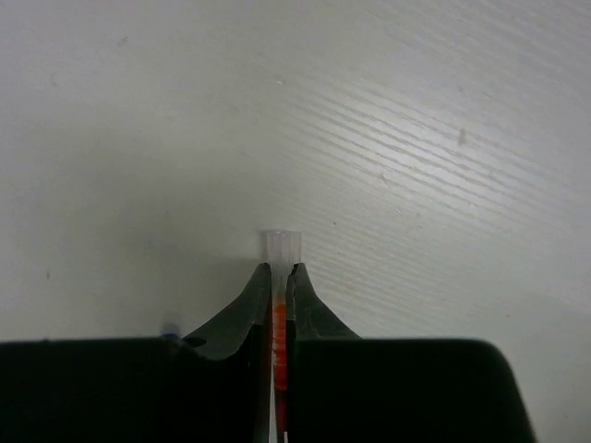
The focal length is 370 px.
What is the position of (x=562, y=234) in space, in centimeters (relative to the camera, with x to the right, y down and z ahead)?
(11.5, 0.5, 15.7)

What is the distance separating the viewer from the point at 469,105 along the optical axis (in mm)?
148

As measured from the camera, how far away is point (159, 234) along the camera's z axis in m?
0.149

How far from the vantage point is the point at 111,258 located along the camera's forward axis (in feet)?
0.491

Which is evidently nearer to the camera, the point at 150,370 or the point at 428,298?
the point at 150,370

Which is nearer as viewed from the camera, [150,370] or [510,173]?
[150,370]

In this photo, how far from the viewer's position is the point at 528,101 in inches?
5.88

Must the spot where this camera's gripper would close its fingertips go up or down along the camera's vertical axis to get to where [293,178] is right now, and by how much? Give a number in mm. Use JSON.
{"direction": "up", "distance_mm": 38}

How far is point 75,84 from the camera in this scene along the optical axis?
0.462 feet

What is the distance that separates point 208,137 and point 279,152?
0.095 ft

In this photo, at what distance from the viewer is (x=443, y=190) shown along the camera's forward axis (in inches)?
5.99

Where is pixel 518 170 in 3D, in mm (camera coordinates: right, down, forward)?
(93, -23, 153)

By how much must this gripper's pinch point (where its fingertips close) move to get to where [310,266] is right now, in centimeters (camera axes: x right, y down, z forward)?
(1.1, -0.2, 0.5)

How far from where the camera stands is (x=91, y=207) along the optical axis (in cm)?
14.7

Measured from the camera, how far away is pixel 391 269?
155mm

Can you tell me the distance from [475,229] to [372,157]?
0.054m

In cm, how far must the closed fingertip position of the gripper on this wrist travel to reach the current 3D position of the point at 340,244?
2.6

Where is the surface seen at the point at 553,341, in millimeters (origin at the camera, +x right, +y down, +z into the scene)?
(115, 53, 163)

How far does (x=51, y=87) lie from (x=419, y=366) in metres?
0.166

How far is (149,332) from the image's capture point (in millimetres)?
154

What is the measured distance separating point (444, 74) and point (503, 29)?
0.098 ft

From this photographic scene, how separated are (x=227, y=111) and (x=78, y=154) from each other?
62 mm

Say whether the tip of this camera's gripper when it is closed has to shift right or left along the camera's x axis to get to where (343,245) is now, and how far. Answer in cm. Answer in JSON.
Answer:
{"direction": "right", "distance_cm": 2.4}

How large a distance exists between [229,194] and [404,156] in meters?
0.073
